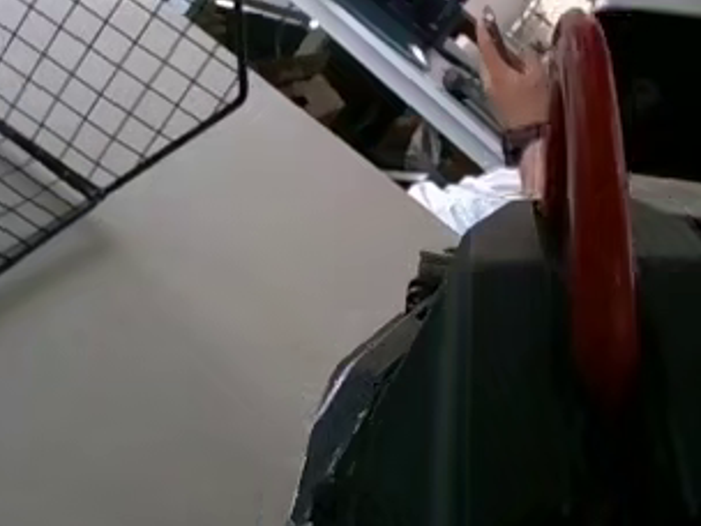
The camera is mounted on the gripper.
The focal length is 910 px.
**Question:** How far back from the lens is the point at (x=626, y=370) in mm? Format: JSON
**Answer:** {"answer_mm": 65}

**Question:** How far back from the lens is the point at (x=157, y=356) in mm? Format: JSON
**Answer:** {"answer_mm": 319}

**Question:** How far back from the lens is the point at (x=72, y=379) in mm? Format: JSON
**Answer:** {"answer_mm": 285}

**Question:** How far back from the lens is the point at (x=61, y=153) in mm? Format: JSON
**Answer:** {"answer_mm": 384}

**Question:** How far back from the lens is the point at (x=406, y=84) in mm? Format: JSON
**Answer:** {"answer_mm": 1268}

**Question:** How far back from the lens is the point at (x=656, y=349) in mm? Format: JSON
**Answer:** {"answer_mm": 64}

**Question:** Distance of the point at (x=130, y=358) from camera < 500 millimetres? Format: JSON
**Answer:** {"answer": true}

